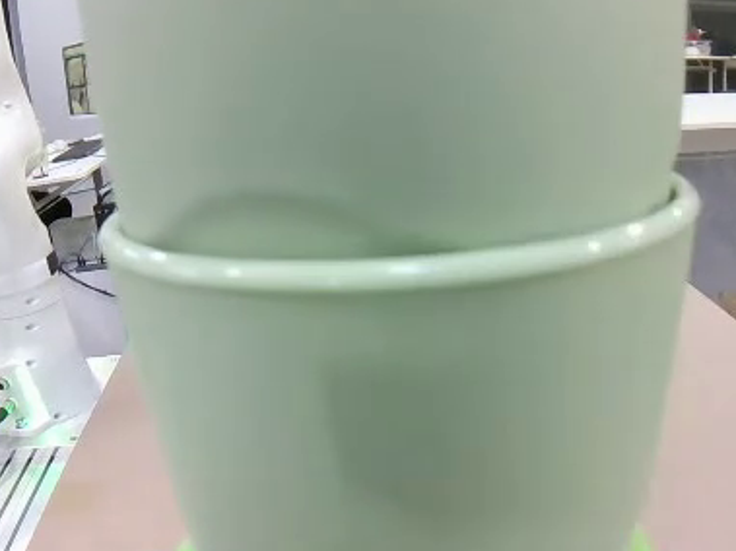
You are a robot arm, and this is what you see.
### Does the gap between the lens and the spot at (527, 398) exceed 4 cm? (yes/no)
Yes.

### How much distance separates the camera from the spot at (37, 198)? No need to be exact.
Roughly 250 cm from the viewpoint.

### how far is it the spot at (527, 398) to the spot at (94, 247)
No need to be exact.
That's roughly 271 cm.

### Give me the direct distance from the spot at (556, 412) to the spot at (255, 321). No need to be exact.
About 3 cm.

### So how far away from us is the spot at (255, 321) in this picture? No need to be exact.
It's roughly 6 cm from the lens.

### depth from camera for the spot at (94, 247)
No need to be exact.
Close to 255 cm.

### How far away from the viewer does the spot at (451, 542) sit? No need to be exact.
Depth: 7 cm.

